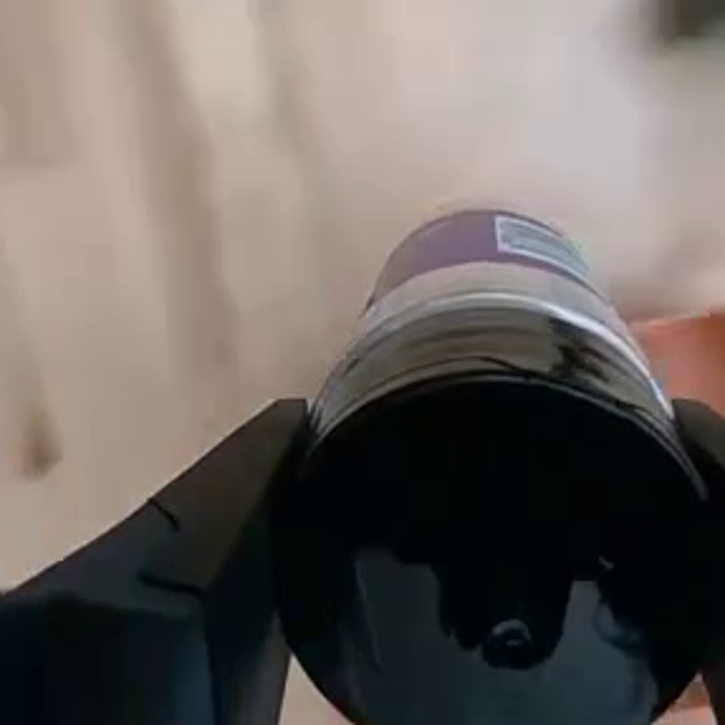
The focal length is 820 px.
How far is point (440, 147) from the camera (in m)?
0.346
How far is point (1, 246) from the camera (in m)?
0.352
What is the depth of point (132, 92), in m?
0.344
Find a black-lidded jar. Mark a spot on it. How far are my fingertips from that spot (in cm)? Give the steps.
Where the fingertips would meet: at (489, 432), depth ≈ 10.9 cm
Black-lidded jar: at (493, 557), depth ≈ 7.8 cm
Forward = object depth - fingertip depth = 7.8 - 10.9 = -3.1 cm
Right of the fingertips ≈ -0.3 cm
Down from the fingertips ≈ 0.7 cm
Distance = √(forward² + right² + down²) = √((-3.1)² + (-0.3)² + 0.7²) = 3.2 cm
